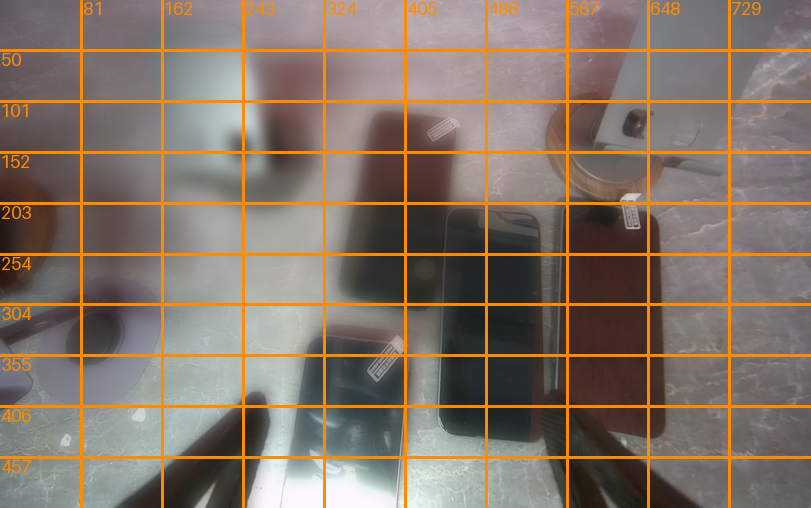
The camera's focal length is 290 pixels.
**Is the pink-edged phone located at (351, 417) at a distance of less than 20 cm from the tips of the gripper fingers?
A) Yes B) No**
A

